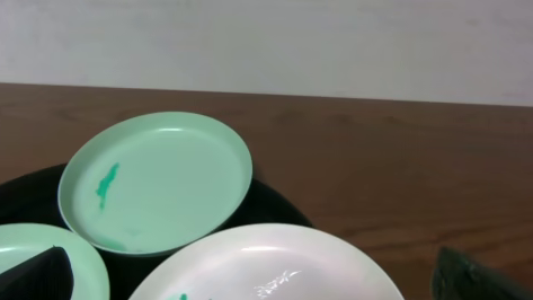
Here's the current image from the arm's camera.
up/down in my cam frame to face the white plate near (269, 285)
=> down
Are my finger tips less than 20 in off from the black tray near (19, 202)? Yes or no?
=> Yes.
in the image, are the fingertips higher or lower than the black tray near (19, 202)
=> Lower.
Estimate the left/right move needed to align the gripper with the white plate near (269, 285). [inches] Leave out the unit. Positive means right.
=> +0.7
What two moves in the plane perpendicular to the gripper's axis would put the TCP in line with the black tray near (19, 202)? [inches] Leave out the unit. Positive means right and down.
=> (-8.8, +5.1)
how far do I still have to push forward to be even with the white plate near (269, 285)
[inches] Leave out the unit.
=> 5.1
